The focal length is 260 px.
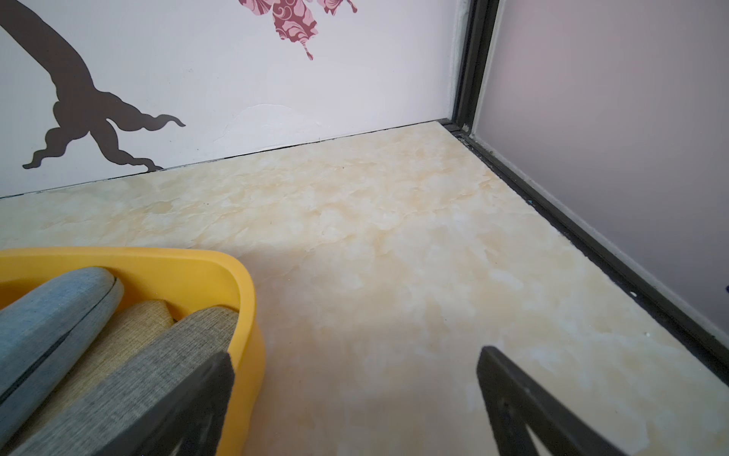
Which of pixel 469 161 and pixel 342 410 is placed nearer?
pixel 342 410

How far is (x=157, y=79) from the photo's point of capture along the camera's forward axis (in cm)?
39.5

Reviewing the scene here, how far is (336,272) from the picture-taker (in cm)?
24.3

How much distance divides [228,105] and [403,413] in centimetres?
47.2

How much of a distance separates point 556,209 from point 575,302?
0.165 metres

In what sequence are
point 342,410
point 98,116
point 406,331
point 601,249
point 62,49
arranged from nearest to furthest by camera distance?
point 342,410 → point 406,331 → point 601,249 → point 62,49 → point 98,116

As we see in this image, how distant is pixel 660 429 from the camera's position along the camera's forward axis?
14.6 centimetres

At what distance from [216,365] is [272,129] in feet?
1.475

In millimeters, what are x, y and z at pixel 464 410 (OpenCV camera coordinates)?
(67, 110, 160)

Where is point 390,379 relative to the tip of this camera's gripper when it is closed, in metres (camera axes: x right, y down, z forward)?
(0.023, 0.050, 0.080)

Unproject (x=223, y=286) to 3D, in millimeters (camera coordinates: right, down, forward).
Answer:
(-95, 43, 182)

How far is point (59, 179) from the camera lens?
17.38 inches

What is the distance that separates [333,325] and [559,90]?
37.0 cm

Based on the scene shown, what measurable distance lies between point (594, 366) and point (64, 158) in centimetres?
72.2

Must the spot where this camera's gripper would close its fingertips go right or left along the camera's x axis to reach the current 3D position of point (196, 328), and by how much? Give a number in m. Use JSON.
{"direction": "left", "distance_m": 0.095}

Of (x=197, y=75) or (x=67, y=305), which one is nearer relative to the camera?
(x=67, y=305)

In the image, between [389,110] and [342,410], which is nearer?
[342,410]

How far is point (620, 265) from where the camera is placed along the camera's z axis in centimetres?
26.3

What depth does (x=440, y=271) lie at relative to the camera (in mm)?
235

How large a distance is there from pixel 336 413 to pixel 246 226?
213 millimetres

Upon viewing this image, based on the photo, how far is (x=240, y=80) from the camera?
16.44 inches

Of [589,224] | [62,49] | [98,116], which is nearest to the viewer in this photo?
[589,224]

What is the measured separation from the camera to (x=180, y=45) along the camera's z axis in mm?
379

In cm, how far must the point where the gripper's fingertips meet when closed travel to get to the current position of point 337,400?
9.5

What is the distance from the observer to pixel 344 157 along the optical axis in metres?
0.411

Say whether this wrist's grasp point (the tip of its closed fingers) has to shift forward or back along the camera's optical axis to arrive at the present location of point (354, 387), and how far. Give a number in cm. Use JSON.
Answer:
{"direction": "forward", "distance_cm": 7.8}

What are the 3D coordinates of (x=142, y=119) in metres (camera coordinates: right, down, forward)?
(-0.353, -0.155, 0.419)
